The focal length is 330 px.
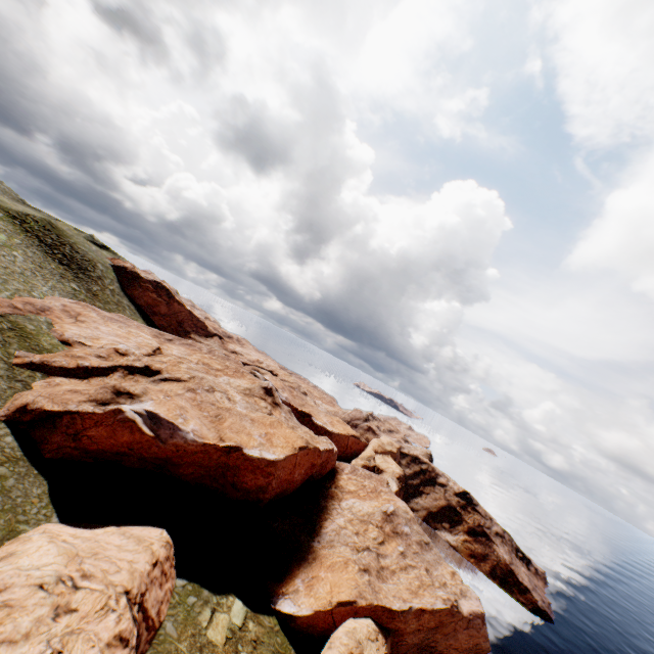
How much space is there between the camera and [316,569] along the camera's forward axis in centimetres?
3241

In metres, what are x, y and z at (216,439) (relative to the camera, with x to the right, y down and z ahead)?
(-10.92, 11.13, 32.22)

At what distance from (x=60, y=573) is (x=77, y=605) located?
1.79m

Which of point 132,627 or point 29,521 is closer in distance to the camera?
point 132,627

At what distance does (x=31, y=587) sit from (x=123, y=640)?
4990mm

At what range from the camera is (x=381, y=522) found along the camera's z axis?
140ft

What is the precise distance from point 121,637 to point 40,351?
27.3 m

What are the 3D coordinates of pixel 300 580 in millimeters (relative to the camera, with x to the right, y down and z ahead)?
(-2480, 24171, 31125)

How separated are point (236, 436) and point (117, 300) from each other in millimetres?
39926

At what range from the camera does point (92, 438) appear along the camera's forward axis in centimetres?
2552

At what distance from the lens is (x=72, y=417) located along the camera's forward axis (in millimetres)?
25891

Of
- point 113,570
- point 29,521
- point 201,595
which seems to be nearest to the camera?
point 113,570

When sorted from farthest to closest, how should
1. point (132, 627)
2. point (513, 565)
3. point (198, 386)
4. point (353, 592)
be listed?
1. point (513, 565)
2. point (198, 386)
3. point (353, 592)
4. point (132, 627)

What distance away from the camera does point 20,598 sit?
14.6 metres

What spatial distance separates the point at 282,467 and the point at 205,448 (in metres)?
9.42

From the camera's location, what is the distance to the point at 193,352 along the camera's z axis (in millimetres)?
57562

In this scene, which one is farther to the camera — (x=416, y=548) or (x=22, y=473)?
(x=416, y=548)

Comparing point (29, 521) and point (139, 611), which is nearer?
point (139, 611)

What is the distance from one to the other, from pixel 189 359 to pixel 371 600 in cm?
4141

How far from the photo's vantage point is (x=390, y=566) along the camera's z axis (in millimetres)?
36656

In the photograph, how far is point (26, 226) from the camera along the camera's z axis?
51562 mm

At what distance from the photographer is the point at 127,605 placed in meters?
17.2

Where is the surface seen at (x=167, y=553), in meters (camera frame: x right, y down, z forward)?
(-11.45, 16.20, 23.41)
